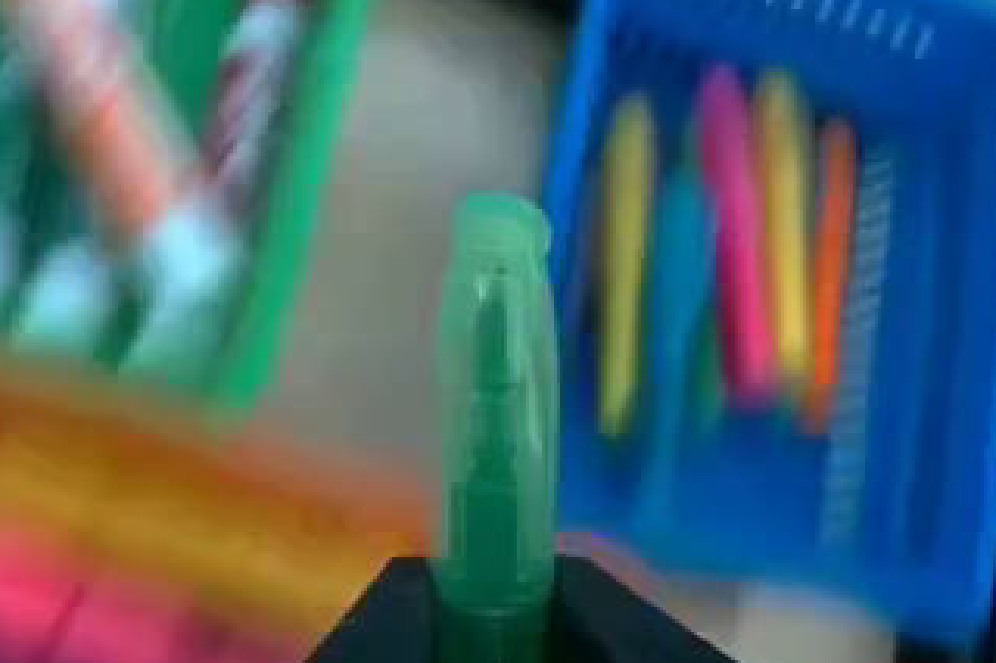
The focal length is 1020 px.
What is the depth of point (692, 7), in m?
0.257
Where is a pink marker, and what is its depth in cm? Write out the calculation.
Pixel: (723, 135)
Edges: (716, 67), (757, 400)
Size in the image = √((757 − 716)² + (400 − 67)²) = 336 px
Real size ≈ 9.0 cm
Distance = focal length × real size / size in the image = 1020 × 9.0 / 336 = 27.3 cm
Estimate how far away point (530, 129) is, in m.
0.275
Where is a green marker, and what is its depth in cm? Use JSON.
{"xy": [496, 325], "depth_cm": 9.2}
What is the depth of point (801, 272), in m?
0.262
